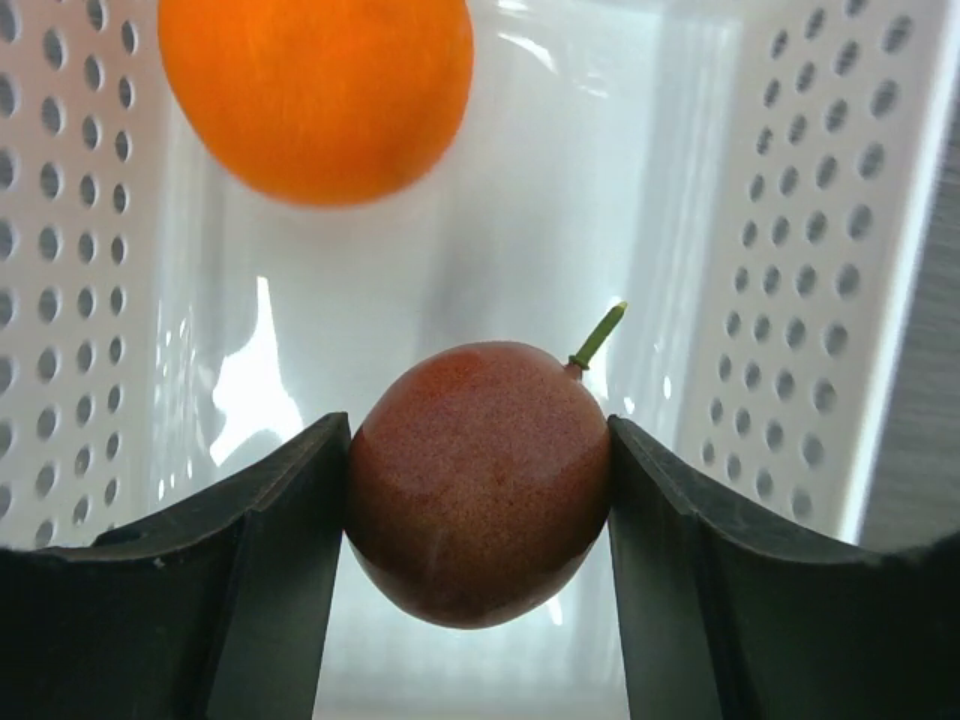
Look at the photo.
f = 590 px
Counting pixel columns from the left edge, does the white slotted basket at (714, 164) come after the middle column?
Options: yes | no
yes
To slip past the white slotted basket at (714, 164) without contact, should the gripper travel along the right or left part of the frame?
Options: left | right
left
